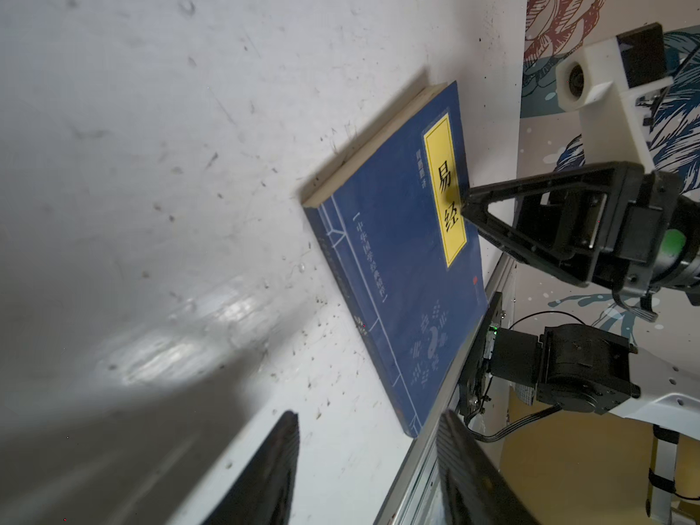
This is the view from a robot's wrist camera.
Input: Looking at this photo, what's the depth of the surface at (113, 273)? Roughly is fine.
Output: Roughly 7 centimeters.
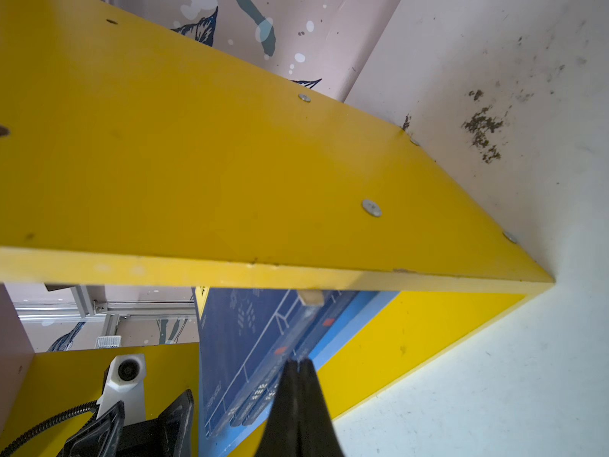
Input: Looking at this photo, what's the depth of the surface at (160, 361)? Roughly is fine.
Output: Roughly 48 centimeters.
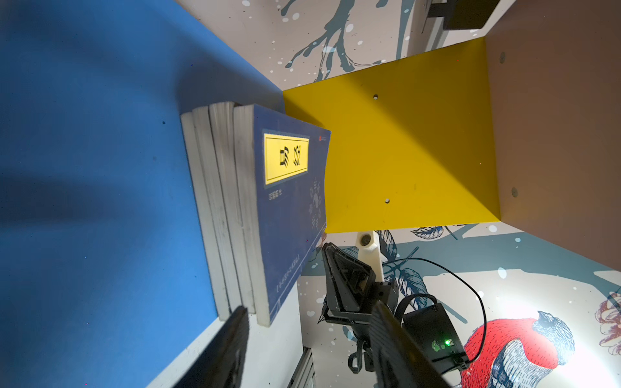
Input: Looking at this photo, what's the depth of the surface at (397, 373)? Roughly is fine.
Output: Roughly 7 centimeters.
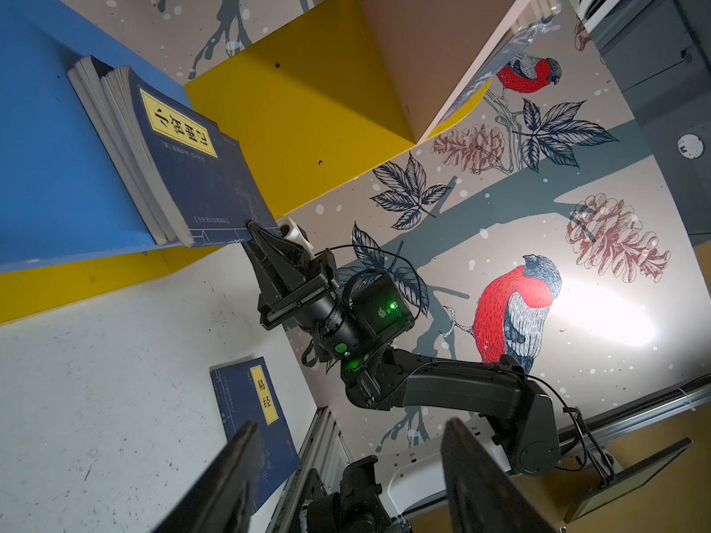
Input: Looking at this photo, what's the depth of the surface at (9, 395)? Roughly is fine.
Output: Roughly 23 centimeters.
